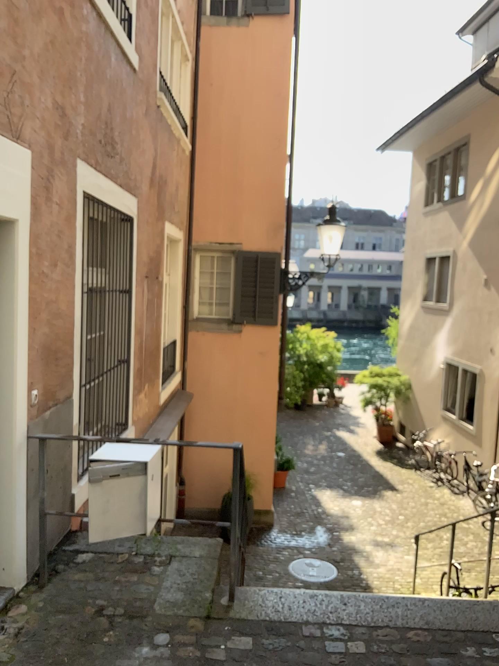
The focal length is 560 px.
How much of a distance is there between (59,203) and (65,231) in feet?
0.61

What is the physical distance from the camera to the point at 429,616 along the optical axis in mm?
3082

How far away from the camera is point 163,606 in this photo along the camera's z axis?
3.04 metres

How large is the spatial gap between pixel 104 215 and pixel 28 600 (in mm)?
2786

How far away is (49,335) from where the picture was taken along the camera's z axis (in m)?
3.43

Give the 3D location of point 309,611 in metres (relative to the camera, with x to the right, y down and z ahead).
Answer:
(0.32, 1.54, 3.08)

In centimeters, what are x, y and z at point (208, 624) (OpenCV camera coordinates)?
(-22, 152, 291)

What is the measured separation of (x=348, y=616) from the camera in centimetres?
304

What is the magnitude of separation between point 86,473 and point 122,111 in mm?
3254

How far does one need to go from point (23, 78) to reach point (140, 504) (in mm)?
2271

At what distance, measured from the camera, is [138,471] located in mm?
2844

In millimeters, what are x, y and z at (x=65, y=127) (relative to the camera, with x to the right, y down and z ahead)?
(-1167, -1279, 3521)

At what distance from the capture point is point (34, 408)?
325cm

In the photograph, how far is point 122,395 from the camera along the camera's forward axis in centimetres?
489

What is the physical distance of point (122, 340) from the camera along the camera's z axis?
490cm

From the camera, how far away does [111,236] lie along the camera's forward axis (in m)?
4.65

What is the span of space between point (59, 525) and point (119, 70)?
3.61 metres
